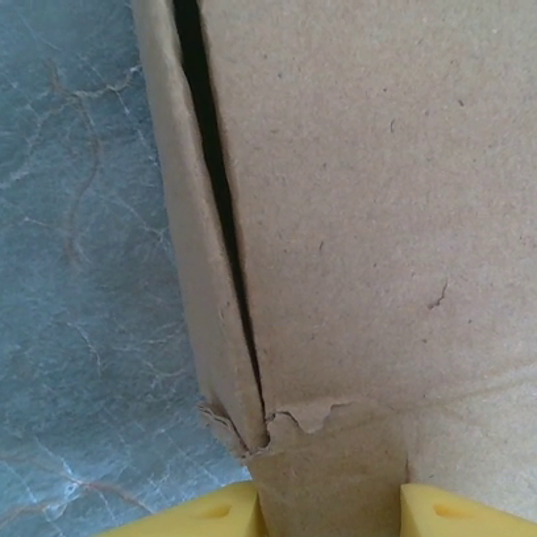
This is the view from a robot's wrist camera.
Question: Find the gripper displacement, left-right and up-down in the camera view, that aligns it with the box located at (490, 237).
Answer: 0.026 meters right and 0.046 meters up

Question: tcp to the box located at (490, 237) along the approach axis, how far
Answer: 0.014 meters

